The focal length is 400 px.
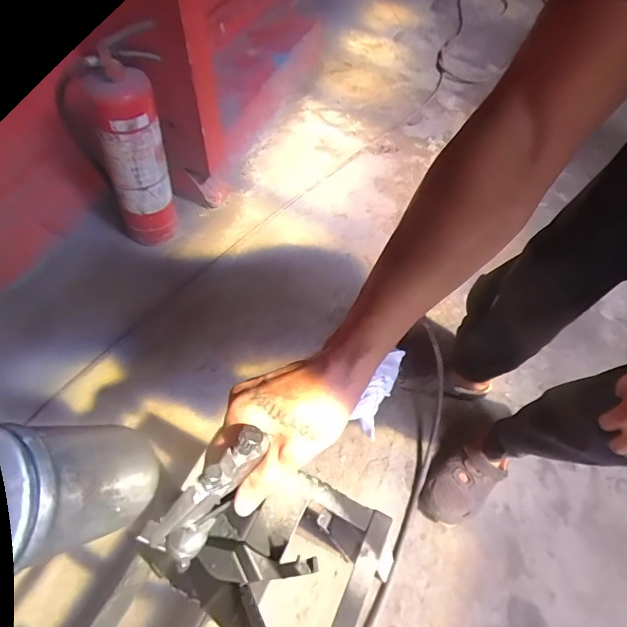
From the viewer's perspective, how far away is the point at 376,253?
116.3 cm

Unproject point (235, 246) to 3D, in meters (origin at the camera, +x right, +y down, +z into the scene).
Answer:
(-0.218, -0.187, 1.114)

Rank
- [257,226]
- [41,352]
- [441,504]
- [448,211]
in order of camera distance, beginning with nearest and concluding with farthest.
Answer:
1. [448,211]
2. [441,504]
3. [41,352]
4. [257,226]

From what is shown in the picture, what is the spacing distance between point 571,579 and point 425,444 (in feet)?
1.206

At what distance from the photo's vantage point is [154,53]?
768 millimetres

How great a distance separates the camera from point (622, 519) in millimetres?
853

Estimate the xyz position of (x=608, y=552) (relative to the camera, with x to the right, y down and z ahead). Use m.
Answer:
(0.607, 0.491, 0.822)

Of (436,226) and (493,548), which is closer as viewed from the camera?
(436,226)

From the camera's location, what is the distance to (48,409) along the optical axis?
846 mm

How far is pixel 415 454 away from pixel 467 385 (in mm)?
202

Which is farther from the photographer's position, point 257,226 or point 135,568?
point 257,226

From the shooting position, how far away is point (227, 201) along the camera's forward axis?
1180mm

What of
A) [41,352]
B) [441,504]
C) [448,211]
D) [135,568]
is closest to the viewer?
[448,211]

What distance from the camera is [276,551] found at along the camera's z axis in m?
0.494

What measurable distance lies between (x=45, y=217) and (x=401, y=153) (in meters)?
1.118

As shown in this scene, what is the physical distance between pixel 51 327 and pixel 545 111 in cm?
108.9

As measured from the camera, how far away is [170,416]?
2.794 feet

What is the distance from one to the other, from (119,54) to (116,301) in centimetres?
55.3

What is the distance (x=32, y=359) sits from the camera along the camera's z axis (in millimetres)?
962

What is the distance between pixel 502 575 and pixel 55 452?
88.7cm

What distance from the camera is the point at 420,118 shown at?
4.957ft

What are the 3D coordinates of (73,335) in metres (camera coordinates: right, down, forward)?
(-0.603, 0.054, 1.002)

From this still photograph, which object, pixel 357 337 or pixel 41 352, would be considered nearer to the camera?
pixel 357 337
